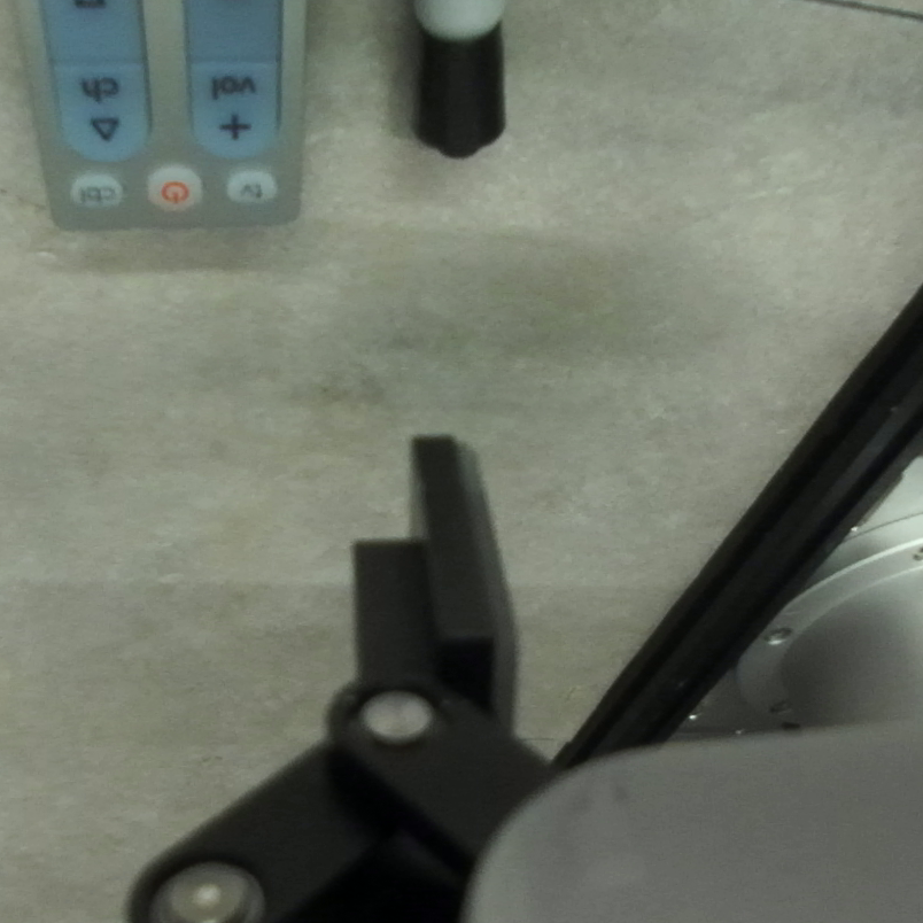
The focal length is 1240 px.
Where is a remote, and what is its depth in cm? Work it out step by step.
Position in the image: (163, 62)
Edges: (20, 29), (304, 29)
Apparent size = 304 − 20 = 284 px
True size ≈ 4.6 cm
Depth = focal length × true size / apparent size = 1240 × 4.6 / 284 = 20.1 cm
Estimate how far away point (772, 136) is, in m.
0.261
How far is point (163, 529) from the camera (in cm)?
34.1
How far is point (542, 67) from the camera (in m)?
0.242
